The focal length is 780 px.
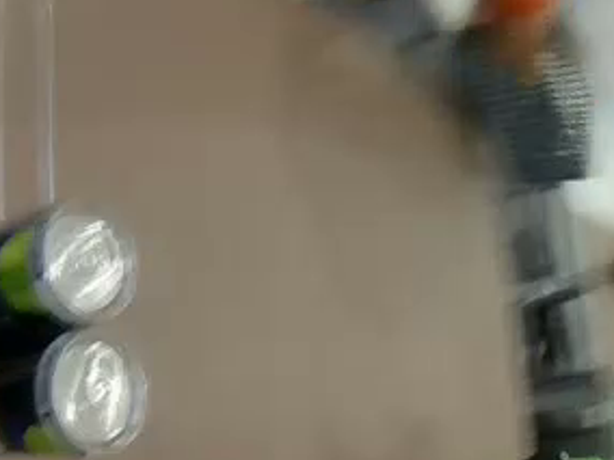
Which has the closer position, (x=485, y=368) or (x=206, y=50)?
(x=206, y=50)

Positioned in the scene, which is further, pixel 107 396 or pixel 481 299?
pixel 481 299

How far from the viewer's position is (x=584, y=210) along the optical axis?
8.439ft

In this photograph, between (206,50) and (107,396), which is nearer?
(107,396)

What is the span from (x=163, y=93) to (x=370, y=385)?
0.373 m

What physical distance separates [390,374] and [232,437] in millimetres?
277

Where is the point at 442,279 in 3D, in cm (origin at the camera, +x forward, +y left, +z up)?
(100.6, -17.6, -6.4)

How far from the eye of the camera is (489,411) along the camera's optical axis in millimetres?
1048

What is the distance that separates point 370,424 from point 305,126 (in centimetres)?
31.5

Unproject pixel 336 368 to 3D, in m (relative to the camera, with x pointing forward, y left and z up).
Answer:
(0.754, -0.028, -0.135)

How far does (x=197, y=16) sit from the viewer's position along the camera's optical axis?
68.4 cm

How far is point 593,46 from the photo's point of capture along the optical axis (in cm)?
446.7

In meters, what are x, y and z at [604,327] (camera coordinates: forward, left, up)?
(2.462, -0.990, -0.316)

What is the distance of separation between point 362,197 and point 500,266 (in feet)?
1.361

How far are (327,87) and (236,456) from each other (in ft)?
1.416

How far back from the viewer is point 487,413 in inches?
41.26

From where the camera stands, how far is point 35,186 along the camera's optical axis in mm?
496

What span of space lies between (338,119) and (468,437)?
445 millimetres

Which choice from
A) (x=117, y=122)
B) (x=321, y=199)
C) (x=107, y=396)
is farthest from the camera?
(x=321, y=199)

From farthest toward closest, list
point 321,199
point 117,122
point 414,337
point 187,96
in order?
point 414,337
point 321,199
point 187,96
point 117,122

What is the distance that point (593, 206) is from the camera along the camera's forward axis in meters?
2.680

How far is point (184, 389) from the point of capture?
22.64 inches

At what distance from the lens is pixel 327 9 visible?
0.899 m
